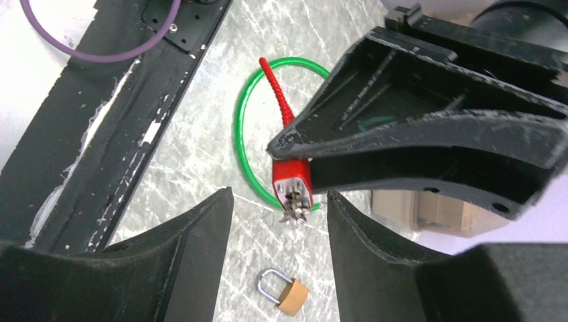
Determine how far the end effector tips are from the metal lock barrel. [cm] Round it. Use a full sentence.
Right now, the metal lock barrel is 44 centimeters from the gripper tips.

